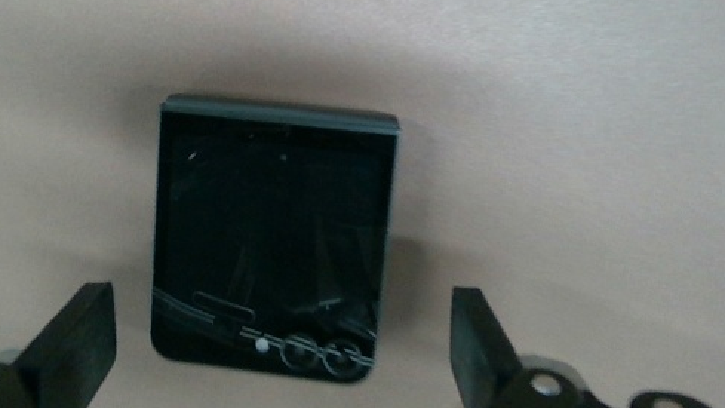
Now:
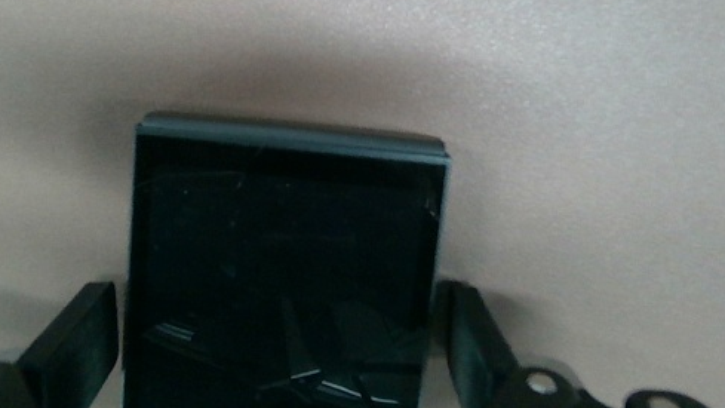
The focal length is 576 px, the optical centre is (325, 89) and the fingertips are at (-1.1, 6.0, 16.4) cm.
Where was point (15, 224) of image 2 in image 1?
[61, 185]
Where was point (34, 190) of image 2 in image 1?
[77, 157]
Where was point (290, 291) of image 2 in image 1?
[275, 233]
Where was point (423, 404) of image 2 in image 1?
[383, 328]
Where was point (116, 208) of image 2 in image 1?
[144, 171]
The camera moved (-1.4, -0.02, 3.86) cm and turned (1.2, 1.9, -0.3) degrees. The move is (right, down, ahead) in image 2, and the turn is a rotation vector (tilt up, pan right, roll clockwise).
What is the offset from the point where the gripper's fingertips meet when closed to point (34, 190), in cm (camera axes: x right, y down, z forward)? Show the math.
Same point in image 1: (77, 157)
Lens distortion: small
With the camera's turn undone = (77, 157) rotated by (-1.2, -1.9, 0.3) degrees = (53, 169)
Shift in y = 169 - 190 = -21 px
Pixels from centre = 169 - 89 = 80 px
Depth = (focal length * move down - pixels from centre * move ahead) / shift = (576 * (-0.02) - 80 * 3.86) / (-21) = (-11.52 - 308.8) / (-21) = -320.32 / (-21) = 15.3 cm
Right of the camera = (x - centre x) * depth / focal length = (34 - 325) * 15.3 / 576 = -7.7 cm
Down from the camera = (y - centre y) * depth / focal length = (190 - 89) * 15.3 / 576 = 2.7 cm
Offset = (right, down, depth) - fingertips = (-7.7, 2.7, 15.3) - (-1.1, 6.0, 16.4) = (-6.6, -3.3, -1.1) cm
Is that point where the fingertips would close? no
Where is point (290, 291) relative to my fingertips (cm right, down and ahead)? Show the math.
Same point in image 1: (275, 233)
Lens distortion: small
With the camera's turn undone = (275, 233) rotated by (-1.2, -1.9, 0.3) degrees = (255, 246)
Shift in y = 246 - 291 = -45 px
Pixels from centre = 246 - 89 = 157 px
Depth = (focal length * move down - pixels from centre * move ahead) / shift = (576 * (-0.02) - 157 * 3.86) / (-45) = (-11.52 - 606.02) / (-45) = -617.54 / (-45) = 13.7 cm
Right of the camera = (x - centre x) * depth / focal length = (290 - 325) * 13.7 / 576 = -0.8 cm
Down from the camera = (y - centre y) * depth / focal length = (291 - 89) * 13.7 / 576 = 4.8 cm
Offset = (right, down, depth) - fingertips = (-0.8, 4.8, 13.7) - (-1.1, 6.0, 16.4) = (0.3, -1.2, -2.7) cm
Is that point where the fingertips would close? maybe
